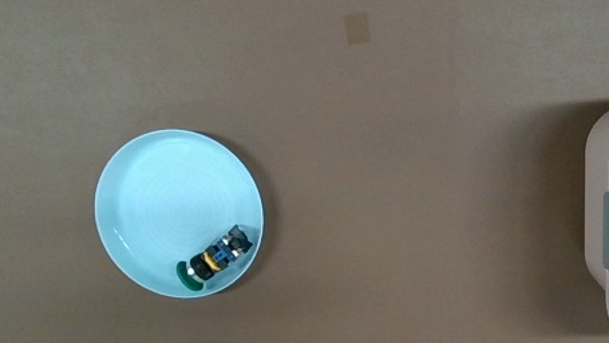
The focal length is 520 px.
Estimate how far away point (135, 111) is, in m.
0.553
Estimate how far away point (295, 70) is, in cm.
53.7
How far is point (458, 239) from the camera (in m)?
0.564
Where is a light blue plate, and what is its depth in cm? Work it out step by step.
Position in the image: (173, 190)
Opposite edges: (95, 214), (263, 214)
Size in pixels = 263 - 95 = 168 px
Actual size: about 18.5 cm
Distance from the camera = focal length * actual size / size in pixels = 520 * 18.5 / 168 = 57.3 cm
